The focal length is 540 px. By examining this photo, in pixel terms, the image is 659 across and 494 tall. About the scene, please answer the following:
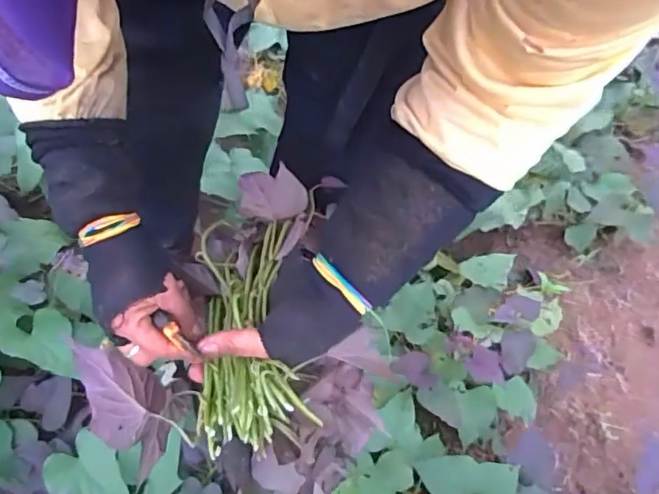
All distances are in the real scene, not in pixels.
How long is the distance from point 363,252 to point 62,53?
0.842 ft

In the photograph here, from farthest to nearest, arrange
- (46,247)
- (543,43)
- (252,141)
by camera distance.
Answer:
1. (252,141)
2. (46,247)
3. (543,43)

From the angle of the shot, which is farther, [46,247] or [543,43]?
[46,247]

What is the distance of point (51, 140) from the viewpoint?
407 mm

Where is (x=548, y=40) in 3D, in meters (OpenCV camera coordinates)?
(0.107, -0.101, 0.308)

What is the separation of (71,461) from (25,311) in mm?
252

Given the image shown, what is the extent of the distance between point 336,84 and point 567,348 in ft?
2.562

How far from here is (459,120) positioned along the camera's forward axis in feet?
1.262

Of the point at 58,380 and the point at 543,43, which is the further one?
the point at 58,380

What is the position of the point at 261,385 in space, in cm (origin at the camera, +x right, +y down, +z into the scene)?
(-5.8, 11.4, 42.6)

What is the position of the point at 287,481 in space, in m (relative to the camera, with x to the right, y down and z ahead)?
(-0.038, 0.204, 0.448)

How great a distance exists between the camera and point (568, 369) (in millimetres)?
1045

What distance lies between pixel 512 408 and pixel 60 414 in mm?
694

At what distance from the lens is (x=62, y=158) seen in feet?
1.329

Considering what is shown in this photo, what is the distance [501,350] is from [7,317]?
76.6 centimetres

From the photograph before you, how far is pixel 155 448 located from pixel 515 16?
42.9 centimetres

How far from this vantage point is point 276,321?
432mm

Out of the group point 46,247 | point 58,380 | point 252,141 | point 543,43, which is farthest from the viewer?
point 252,141

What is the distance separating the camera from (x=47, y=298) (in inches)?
31.53

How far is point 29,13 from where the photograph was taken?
206 millimetres

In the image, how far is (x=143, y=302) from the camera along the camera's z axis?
0.431m

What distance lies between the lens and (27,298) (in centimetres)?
77.3
